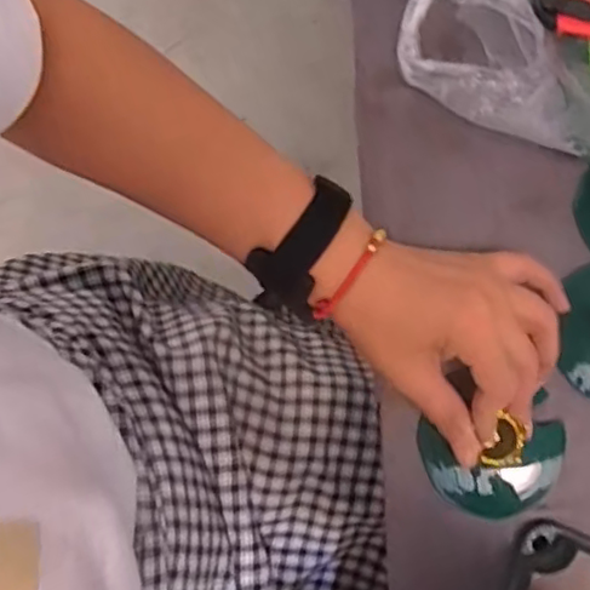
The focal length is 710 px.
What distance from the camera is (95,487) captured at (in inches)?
11.52

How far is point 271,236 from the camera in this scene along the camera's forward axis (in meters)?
0.35

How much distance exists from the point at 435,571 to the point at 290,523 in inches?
6.58

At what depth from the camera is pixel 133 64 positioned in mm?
322

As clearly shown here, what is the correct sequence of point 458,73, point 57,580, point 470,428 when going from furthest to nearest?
point 458,73 > point 470,428 > point 57,580

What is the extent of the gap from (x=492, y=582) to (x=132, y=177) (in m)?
0.27

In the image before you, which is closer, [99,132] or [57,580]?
[57,580]

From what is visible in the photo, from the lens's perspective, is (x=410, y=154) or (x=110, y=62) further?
(x=410, y=154)

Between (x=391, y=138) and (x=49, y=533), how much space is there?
0.896 feet

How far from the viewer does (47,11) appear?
11.76 inches

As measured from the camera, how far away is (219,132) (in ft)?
1.11

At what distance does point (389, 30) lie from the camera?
1.431 feet

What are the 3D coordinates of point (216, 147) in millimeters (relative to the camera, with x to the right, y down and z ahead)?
(-37, -72, 339)

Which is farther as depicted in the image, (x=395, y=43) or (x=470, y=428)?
(x=395, y=43)

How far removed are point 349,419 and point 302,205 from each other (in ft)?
0.73

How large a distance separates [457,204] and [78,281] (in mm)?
278

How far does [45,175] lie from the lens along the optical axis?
1236 millimetres

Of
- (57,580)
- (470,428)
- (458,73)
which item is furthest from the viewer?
(458,73)

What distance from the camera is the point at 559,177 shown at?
1.362 feet

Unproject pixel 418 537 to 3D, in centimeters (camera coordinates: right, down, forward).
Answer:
(6.7, 12.4, 39.6)

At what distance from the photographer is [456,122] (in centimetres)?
42.6

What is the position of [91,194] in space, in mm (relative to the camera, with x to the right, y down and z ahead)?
(-348, -182, 1265)

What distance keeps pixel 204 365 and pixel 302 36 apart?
82.0 centimetres
